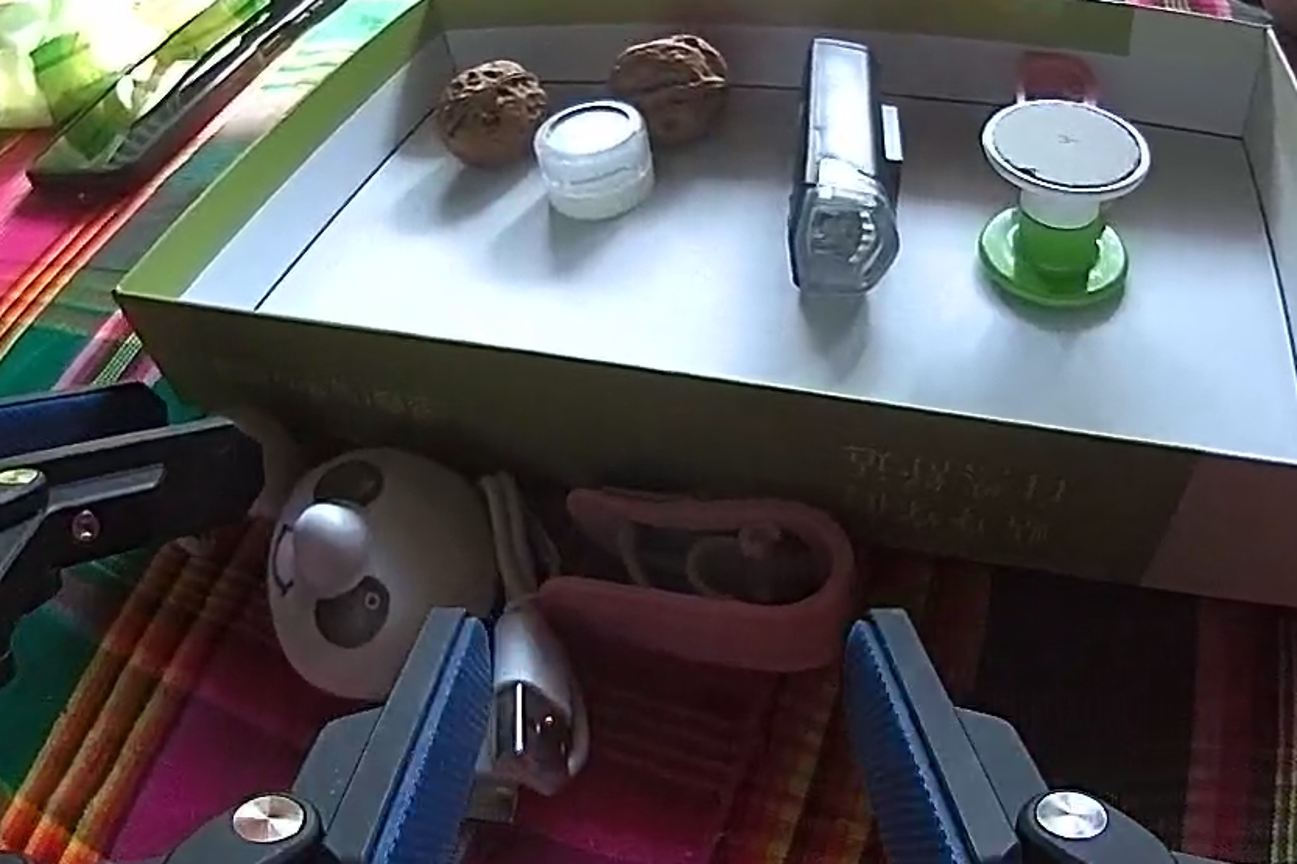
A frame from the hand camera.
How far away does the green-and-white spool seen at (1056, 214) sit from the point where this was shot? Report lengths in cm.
17.4 cm from the camera.
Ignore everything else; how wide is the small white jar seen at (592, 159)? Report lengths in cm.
It's about 2.7 cm across.
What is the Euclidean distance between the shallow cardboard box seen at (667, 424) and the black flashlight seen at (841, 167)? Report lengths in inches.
They're about 2.8 in apart.
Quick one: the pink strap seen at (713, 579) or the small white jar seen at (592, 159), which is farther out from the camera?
It's the small white jar.
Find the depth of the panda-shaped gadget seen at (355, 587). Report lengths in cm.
About 14.5 cm.
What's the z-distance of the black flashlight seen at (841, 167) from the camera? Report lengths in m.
It's 0.184 m away.
